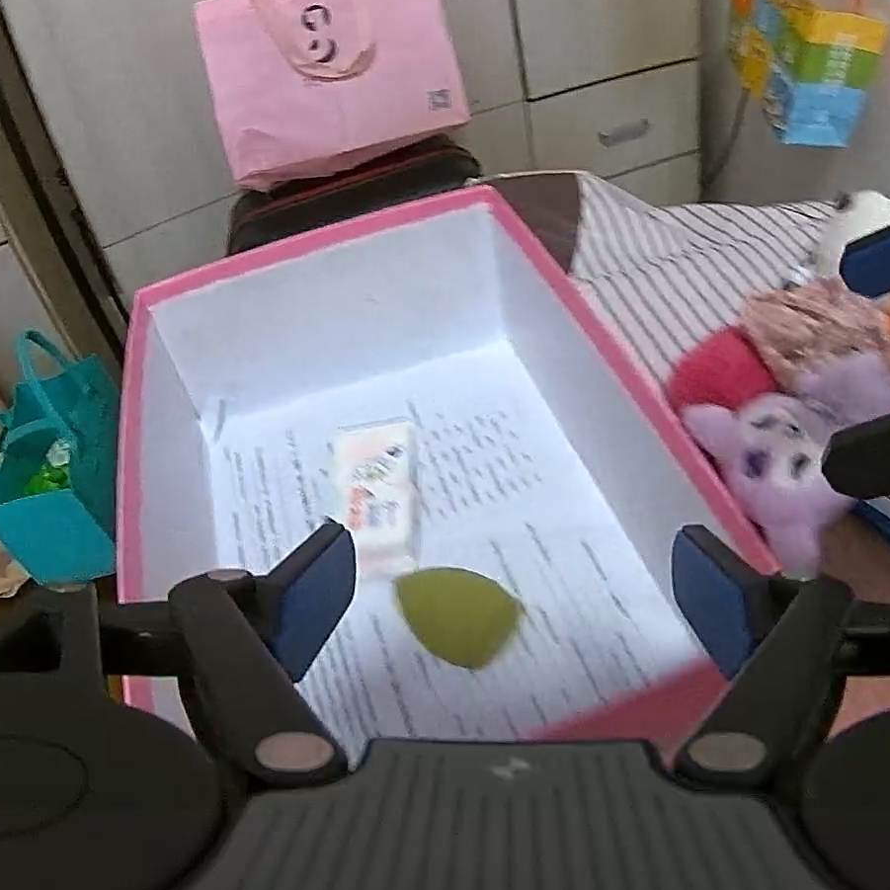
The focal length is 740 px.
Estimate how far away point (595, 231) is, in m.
0.606
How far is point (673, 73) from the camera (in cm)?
121.7
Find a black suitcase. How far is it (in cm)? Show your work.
Position in the image: (424, 169)
Endpoints: (229, 226), (471, 155)
Apparent span = √((471 − 229)² + (226 − 155)²) = 252 px
Actual span ≈ 34.1 cm
Distance = focal length × actual span / apparent span = 740 × 34.1 / 252 = 100.1 cm
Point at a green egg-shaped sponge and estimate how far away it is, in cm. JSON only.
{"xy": [461, 614], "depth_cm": 31.6}
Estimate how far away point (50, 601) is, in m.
0.084
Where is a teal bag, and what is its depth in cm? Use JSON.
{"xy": [55, 534], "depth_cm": 85.0}
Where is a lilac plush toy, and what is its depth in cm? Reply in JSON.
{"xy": [769, 445], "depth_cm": 33.6}
